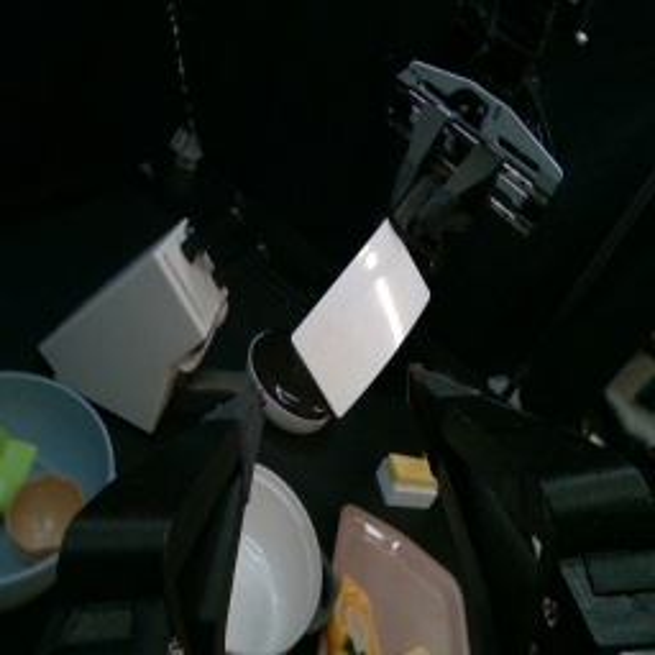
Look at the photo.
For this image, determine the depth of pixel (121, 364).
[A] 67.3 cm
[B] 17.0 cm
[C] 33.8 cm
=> [C] 33.8 cm
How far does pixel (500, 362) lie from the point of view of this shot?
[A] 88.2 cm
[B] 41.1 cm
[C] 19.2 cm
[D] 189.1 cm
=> [A] 88.2 cm
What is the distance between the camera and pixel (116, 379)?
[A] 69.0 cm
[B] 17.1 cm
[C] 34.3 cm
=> [C] 34.3 cm
